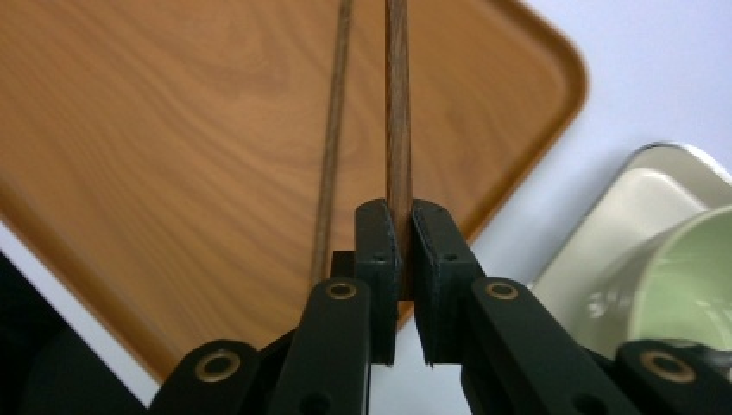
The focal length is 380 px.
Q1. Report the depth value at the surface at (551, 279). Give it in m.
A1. 0.192

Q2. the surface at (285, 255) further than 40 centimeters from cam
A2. no

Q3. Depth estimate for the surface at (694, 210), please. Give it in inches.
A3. 8.1

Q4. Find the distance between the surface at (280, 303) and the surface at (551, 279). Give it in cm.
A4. 13.7

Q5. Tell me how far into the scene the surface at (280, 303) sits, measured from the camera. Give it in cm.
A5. 17.6

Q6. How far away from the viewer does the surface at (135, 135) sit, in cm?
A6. 18.7

